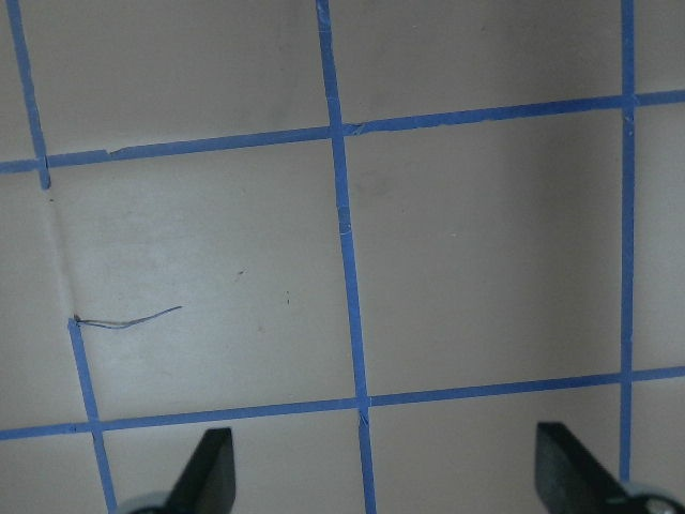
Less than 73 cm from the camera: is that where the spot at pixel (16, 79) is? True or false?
true

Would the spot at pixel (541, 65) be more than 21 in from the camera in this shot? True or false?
false

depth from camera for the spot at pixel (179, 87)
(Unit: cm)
about 40.0 cm

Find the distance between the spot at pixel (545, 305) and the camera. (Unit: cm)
about 43.6 cm

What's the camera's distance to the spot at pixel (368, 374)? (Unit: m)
about 0.447 m

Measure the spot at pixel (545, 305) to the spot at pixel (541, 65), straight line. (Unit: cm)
about 20.2 cm

